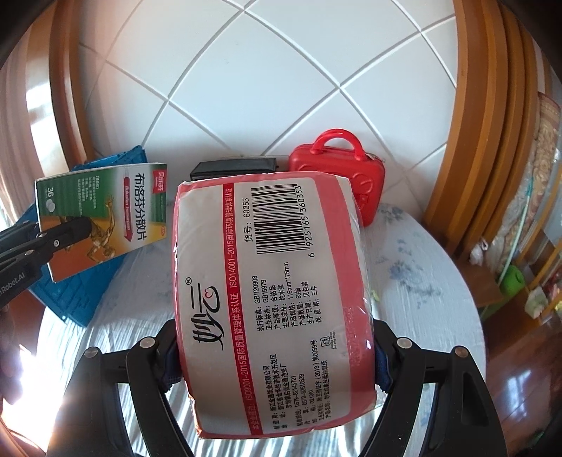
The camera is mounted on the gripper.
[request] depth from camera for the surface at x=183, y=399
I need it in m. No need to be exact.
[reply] The camera is 0.31 m from the surface at x=183, y=399.
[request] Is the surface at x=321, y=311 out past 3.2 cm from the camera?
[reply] Yes.
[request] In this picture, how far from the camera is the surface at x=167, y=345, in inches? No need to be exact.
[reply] It's 3 in away.
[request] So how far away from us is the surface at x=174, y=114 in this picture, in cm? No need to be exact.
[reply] Looks like 63 cm.
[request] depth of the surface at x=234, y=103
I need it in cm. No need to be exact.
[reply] Close to 61 cm.
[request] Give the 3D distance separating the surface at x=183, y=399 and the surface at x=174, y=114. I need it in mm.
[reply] About 854 mm.
